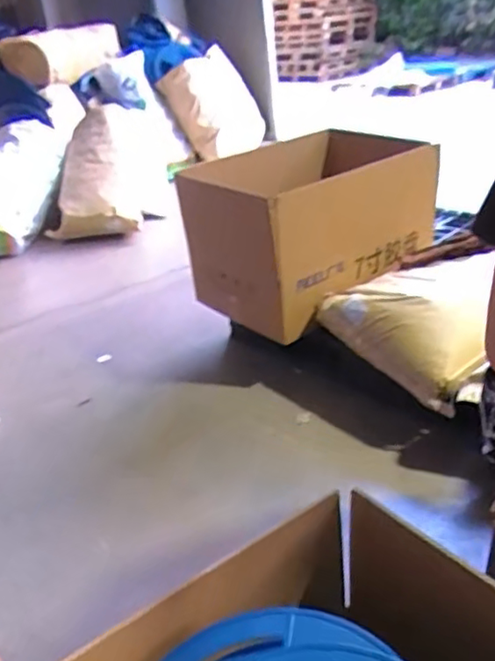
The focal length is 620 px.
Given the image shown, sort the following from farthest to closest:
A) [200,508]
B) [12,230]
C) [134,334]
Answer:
[12,230] > [134,334] > [200,508]

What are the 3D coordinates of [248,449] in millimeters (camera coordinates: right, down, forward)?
(3, 286, 1486)

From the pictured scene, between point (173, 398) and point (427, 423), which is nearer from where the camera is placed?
point (427, 423)

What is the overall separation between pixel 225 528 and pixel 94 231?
1.69m

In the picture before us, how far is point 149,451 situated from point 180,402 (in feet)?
0.61

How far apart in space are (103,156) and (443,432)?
1853 mm

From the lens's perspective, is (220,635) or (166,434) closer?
(220,635)

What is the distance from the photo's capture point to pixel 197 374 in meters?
1.96

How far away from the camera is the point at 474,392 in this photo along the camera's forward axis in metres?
1.27

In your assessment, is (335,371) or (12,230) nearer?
(335,371)

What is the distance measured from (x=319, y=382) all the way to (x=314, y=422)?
0.595 feet

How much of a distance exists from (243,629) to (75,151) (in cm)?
242.3

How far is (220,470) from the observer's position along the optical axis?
4.659 ft

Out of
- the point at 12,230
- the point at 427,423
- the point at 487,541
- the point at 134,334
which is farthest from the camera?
the point at 12,230

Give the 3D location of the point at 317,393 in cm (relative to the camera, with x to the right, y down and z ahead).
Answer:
(19.5, 17.7, 172.1)

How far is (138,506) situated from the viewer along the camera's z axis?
1.35m

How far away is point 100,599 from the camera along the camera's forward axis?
3.598 feet

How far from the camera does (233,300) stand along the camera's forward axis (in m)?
1.63

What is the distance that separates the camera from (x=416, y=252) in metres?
1.75

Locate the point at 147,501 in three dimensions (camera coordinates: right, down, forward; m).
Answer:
(-0.219, 0.377, 1.358)

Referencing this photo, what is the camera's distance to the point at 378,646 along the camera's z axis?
0.59 metres

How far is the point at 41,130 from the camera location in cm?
271.2

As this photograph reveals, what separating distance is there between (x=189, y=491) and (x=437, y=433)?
0.60 metres
